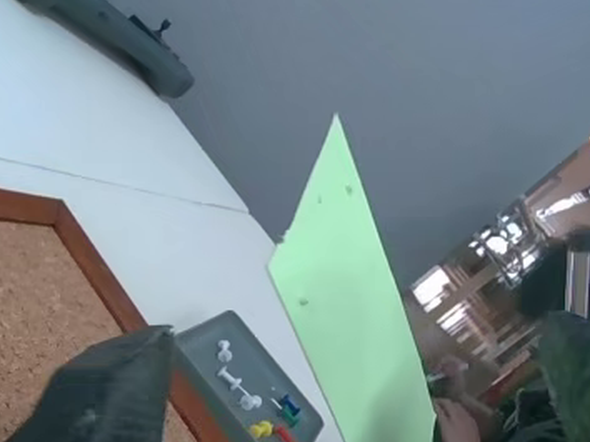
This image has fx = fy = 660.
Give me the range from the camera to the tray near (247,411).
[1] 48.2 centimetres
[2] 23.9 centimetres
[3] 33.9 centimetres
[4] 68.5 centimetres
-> [3]
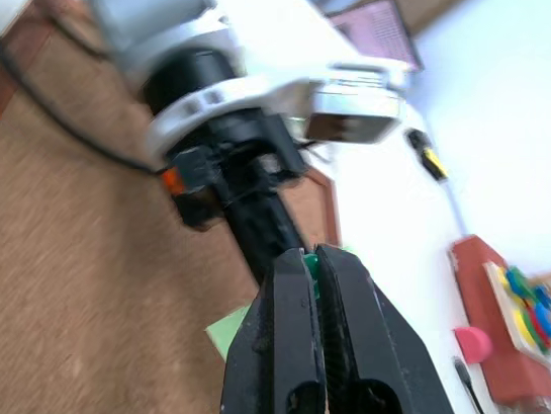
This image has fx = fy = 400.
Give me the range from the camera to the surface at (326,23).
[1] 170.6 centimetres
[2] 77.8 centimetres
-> [2]
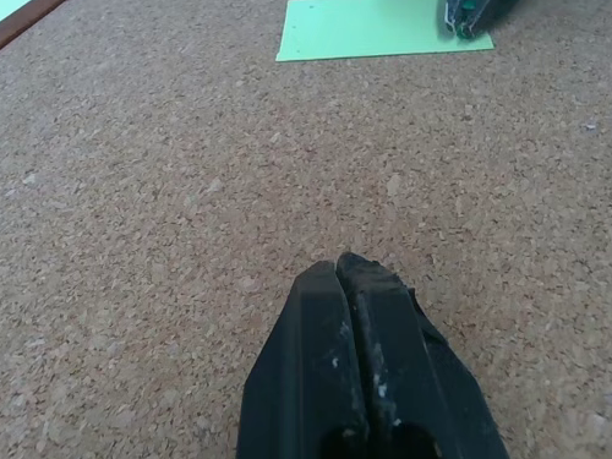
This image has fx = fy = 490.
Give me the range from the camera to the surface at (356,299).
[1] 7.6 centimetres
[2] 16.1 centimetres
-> [1]
